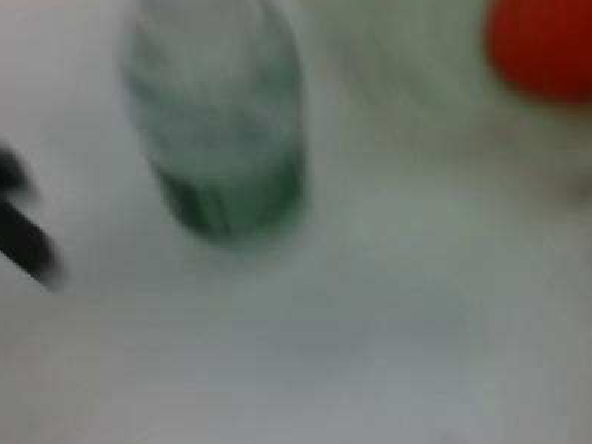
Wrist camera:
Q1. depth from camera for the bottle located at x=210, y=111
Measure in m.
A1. About 0.283 metres.

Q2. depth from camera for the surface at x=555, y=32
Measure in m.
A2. About 0.370 metres.

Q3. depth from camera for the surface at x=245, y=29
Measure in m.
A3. About 0.275 metres.

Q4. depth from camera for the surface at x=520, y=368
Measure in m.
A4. About 0.354 metres.

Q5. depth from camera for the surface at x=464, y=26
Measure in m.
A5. About 0.433 metres.

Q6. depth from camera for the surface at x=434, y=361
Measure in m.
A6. About 0.358 metres.

